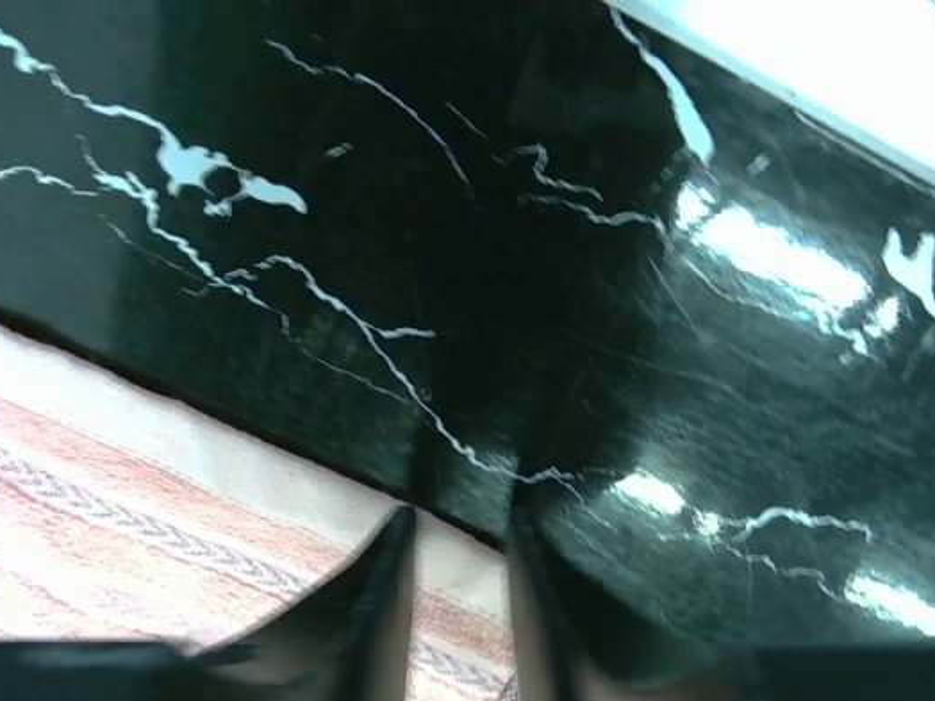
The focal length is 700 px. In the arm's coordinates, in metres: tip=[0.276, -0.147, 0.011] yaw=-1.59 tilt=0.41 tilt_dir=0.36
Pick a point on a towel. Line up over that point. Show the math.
Towel: pixel (70, 503)
Where the gripper would land: (462, 516)
Offset right in the picture ~ -0.094 m
Offset up in the picture ~ -0.004 m
Picture right, in the arm's axes = (cos(yaw), sin(yaw)) = (cos(-1.59), sin(-1.59)) = (-0.019, -1.000)
Picture up, in the arm's axes = (-sin(yaw), cos(yaw)) = (1.000, -0.019)
Move = offset right * picture right + offset up * picture up = -0.094 * (-0.019, -1.000) + (-0.004) * (1.000, -0.019) = (-0.002, 0.094) m
New position = tip + move = (0.276, -0.147) + (-0.002, 0.094) = (0.274, -0.053) m
Distance to move = sqrt((-0.002)**2 + 0.094**2) = 0.094 m
Lined up to begin with (within 0.02 m)? 0.094 >= 0.02, so no
